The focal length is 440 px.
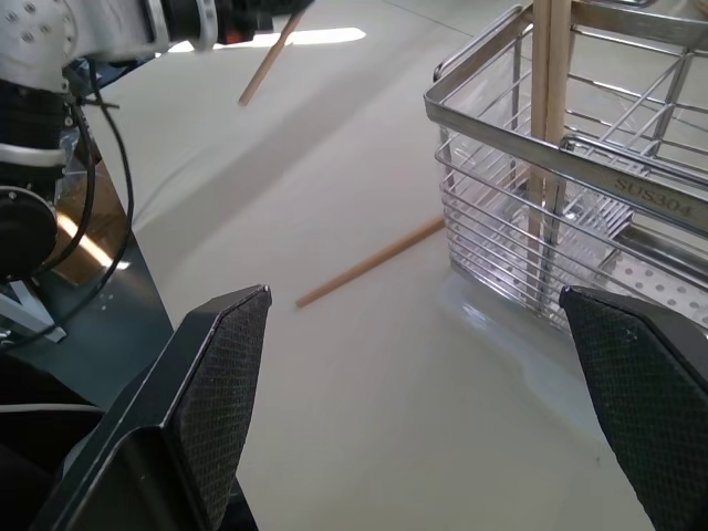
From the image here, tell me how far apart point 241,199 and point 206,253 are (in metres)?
0.063

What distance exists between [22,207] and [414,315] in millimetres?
263

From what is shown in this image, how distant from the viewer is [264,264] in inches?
13.69

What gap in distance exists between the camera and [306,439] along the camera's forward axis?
0.259m

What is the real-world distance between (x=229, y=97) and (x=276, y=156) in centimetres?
14.1

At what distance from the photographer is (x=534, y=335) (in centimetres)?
25.8

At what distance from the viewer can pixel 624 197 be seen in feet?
0.459

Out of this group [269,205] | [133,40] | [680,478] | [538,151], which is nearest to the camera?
[680,478]

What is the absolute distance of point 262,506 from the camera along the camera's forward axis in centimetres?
24.3

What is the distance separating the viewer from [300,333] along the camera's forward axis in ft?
0.993

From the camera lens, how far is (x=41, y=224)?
0.287 meters

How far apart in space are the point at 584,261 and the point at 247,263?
0.242 meters

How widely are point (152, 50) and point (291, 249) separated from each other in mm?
173

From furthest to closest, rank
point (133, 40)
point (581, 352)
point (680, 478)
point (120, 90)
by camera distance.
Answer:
1. point (120, 90)
2. point (133, 40)
3. point (581, 352)
4. point (680, 478)

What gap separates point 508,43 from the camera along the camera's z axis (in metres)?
0.200

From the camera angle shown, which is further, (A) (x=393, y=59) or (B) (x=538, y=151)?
(A) (x=393, y=59)

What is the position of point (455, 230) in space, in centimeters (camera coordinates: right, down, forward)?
(6.3, -2.1, 26.1)

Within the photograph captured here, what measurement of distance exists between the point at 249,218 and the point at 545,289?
252 mm

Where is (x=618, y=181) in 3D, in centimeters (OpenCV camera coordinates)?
(8.5, -2.6, 13.8)

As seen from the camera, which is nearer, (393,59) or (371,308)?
(371,308)

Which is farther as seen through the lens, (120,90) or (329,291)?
(120,90)

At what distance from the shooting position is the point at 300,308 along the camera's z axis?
315 mm

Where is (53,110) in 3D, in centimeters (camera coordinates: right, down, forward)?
(-19.1, -10.0, 27.6)
